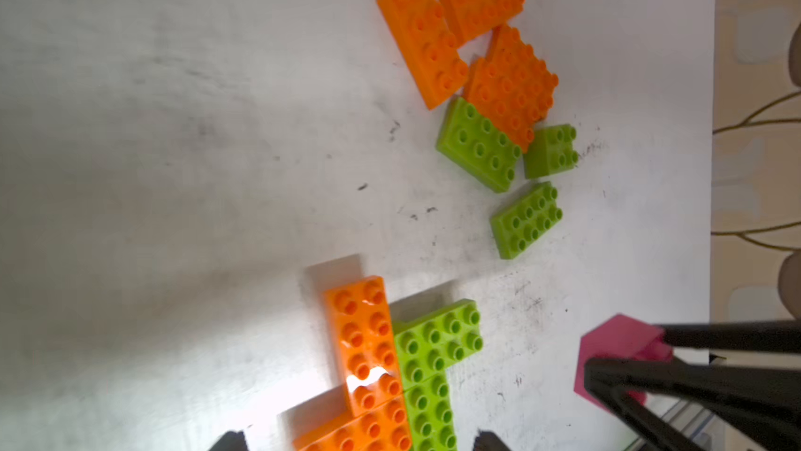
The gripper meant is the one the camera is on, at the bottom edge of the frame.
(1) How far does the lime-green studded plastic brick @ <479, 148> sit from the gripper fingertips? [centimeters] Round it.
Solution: about 18 cm
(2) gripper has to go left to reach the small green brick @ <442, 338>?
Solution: no
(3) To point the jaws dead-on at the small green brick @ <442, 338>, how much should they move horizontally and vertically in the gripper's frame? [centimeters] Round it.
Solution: right: 5 cm / down: 3 cm
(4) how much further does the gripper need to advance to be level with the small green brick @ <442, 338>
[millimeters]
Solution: about 82 mm
